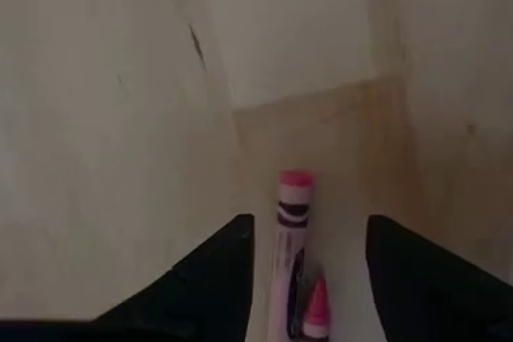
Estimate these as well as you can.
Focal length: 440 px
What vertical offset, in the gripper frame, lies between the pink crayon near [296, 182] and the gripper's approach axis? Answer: 1 cm up
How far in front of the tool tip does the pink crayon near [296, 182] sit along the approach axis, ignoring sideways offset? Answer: ~1 cm
